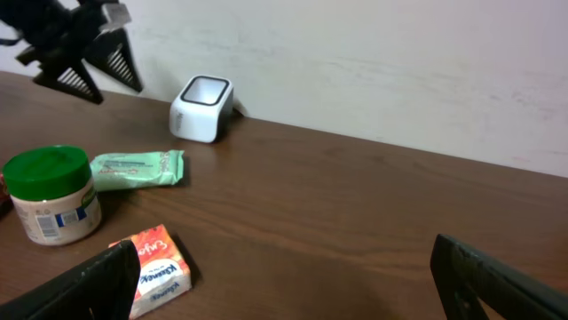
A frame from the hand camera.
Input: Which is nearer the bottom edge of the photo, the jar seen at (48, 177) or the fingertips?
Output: the fingertips
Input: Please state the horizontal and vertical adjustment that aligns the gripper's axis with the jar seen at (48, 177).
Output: 0.205 metres to the left / 0.047 metres down
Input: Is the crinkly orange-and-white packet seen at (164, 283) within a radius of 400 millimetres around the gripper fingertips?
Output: yes
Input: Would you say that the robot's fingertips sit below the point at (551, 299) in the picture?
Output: no
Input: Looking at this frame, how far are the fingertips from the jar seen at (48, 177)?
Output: 0.257 metres
